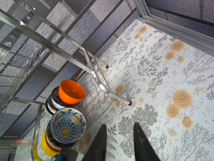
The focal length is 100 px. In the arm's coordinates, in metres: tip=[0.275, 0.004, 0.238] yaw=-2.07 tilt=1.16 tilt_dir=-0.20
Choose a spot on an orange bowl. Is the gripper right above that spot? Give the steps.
Orange bowl: at (70, 92)
Where the gripper would land: (170, 140)
Gap right in the image ≈ -0.355 m
Gap up in the image ≈ 0.169 m
Image right, in the arm's axes = (cos(yaw), sin(yaw)) = (cos(-2.07), sin(-2.07)) = (-0.479, -0.878)
Image up, in the arm's axes = (-sin(yaw), cos(yaw)) = (0.878, -0.479)
Move = gap right × image right + gap up × image up = -0.355 × (-0.479, -0.878) + 0.169 × (0.878, -0.479) = (0.318, 0.231) m
Goal = tip + move = (0.275, 0.004) + (0.318, 0.231) = (0.593, 0.235) m
Length of the move = √(0.318² + 0.231²) = 0.393 m
Lined up (within 0.02 m)? 0.393 ≥ 0.02, so no
